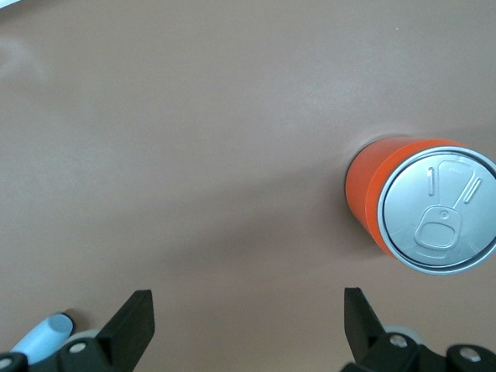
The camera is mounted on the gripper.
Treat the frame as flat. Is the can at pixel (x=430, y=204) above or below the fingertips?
In the frame, the can at pixel (x=430, y=204) is above the fingertips.
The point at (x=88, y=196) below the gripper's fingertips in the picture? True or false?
False.
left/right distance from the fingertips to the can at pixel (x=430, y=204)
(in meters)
Something like 0.216 meters right.
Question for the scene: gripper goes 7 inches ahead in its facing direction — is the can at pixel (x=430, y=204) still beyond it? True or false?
True.
